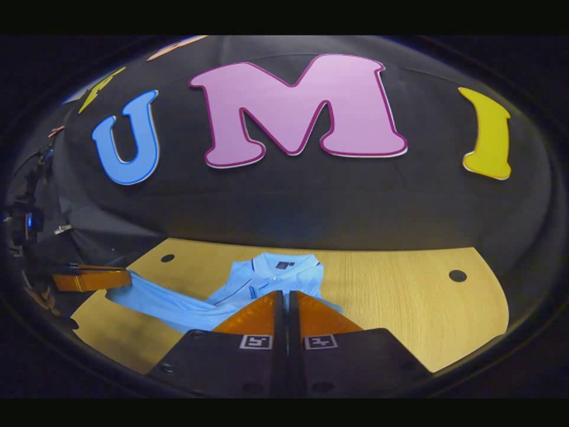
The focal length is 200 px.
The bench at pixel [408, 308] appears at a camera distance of 28.9 centimeters.
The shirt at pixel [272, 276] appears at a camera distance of 44.5 centimeters.
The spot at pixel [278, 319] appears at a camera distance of 9.3 centimeters.
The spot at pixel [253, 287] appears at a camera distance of 40.9 centimeters.
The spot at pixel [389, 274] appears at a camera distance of 40.6 centimeters.
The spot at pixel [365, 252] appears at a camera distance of 50.0 centimeters.
